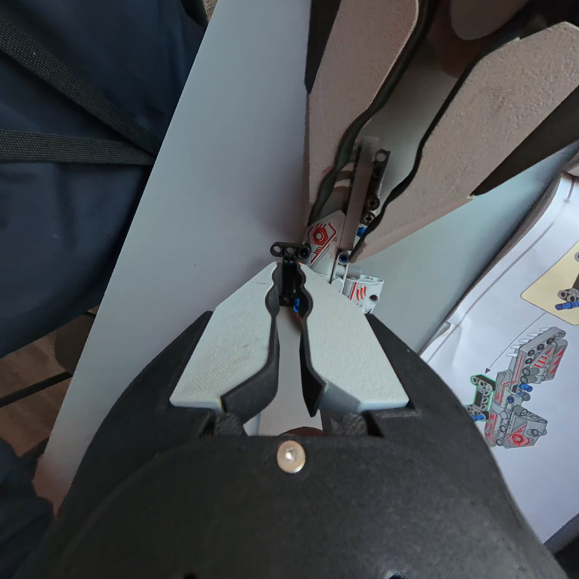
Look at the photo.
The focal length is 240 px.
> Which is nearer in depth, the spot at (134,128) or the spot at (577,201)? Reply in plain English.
From the camera's viewpoint, the closer of the spot at (134,128) and the spot at (577,201) is the spot at (577,201).
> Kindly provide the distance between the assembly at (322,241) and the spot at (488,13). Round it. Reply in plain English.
In the real scene, the assembly at (322,241) and the spot at (488,13) are separated by 10 cm, point to point.
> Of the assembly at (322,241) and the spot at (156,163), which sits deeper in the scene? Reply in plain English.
In this photo, of the assembly at (322,241) and the spot at (156,163), the more distant one is the spot at (156,163).
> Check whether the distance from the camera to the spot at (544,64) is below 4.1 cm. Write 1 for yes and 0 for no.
0
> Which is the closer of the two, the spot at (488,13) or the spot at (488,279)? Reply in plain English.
Between the spot at (488,13) and the spot at (488,279), the lens is nearest to the spot at (488,13).
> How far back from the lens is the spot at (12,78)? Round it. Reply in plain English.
The photo places the spot at (12,78) at a depth of 13 cm.
